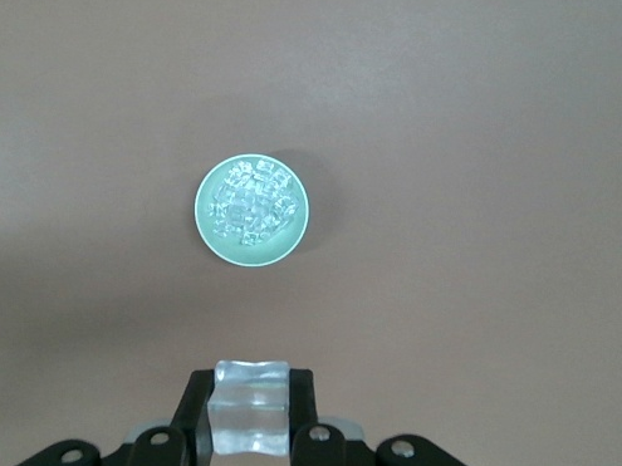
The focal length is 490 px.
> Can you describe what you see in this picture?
I see a round, pale green bowl of small clear pieces on a plain greyish-brown surface, with my black gripper and its clear, shiny pad at the bottom edge.
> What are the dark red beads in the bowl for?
There are no dark red beads in the bowl; the small pieces in it are clear.
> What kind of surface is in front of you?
It is a plain, smooth, greyish-brown surface with a slight sheen.
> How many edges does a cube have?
A cube has twelve edges.
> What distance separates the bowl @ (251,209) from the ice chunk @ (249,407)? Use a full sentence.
The straight-line distance between the bowl @ (251,209) and the ice chunk @ (249,407) is 0.471 m.
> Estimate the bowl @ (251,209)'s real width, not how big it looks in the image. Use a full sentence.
The span of the bowl @ (251,209) from edge to edge is 0.141 m.
